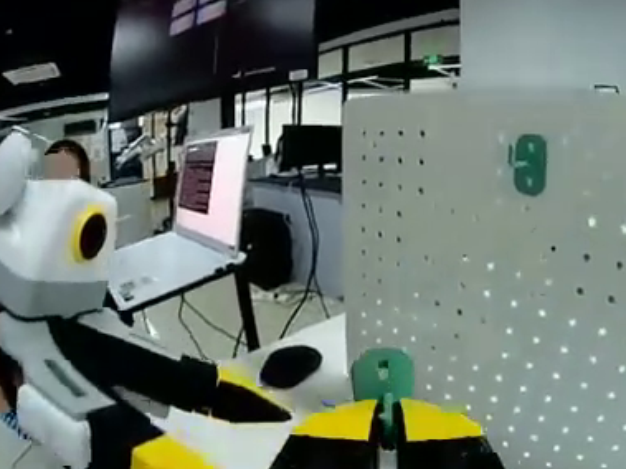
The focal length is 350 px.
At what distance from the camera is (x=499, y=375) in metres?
0.26

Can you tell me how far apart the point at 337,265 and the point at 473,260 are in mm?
2132

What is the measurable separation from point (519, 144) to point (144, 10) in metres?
0.83

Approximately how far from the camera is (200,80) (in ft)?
1.89

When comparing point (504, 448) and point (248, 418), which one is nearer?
point (248, 418)

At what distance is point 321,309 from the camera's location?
2222 mm

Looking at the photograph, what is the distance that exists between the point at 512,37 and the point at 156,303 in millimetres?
2888

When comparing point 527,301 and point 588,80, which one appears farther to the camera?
point 588,80

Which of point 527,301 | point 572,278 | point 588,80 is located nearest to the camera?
point 572,278

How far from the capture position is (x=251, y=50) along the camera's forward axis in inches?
19.98

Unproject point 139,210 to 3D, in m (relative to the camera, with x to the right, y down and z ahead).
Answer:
(-2.049, -0.275, 3.725)

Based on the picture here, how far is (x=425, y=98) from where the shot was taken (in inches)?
10.94

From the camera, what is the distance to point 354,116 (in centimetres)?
36.0

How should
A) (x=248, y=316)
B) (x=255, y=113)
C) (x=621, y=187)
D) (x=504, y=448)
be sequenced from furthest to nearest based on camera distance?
(x=255, y=113) → (x=248, y=316) → (x=504, y=448) → (x=621, y=187)

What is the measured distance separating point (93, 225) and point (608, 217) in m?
0.30

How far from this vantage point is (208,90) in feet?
1.88

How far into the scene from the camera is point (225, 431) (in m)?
0.38

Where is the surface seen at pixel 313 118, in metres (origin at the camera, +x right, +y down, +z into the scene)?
(-0.041, -1.706, 4.952)

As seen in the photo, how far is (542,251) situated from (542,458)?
207 millimetres

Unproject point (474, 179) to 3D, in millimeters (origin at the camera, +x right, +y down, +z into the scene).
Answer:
(127, -45, 253)

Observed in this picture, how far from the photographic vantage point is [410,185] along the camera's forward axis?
0.31m

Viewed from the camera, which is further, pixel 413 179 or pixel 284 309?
pixel 284 309

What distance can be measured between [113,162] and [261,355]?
4.88 meters
